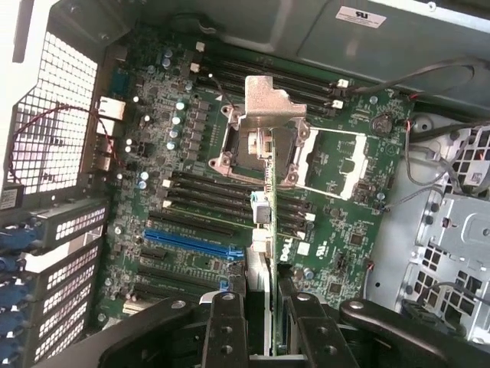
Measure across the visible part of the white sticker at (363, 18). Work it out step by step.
Actual size ≈ 3.0 cm
Endpoints: (338, 11), (381, 23)
Apparent size = √((381 - 338)² + (23 - 11)²) = 45 px
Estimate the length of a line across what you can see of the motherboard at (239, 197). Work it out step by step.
Actual size ≈ 29.2 cm
Endpoints: (107, 173), (379, 224)
Apparent size = √((379 - 107)² + (224 - 173)²) = 277 px
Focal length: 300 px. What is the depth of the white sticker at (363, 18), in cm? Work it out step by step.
Depth = focal length × actual size / apparent size = 300 × 3.0 / 45 = 20.0 cm
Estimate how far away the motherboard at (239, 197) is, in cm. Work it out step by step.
Depth = focal length × actual size / apparent size = 300 × 29.2 / 277 = 31.6 cm
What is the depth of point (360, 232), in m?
0.325
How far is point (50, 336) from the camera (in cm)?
24.9
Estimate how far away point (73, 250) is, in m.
0.260
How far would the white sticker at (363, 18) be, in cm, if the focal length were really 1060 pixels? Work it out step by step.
Depth = focal length × actual size / apparent size = 1060 × 3.0 / 45 = 70.7 cm
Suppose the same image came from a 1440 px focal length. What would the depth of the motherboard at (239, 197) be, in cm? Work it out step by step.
Depth = focal length × actual size / apparent size = 1440 × 29.2 / 277 = 151.8 cm
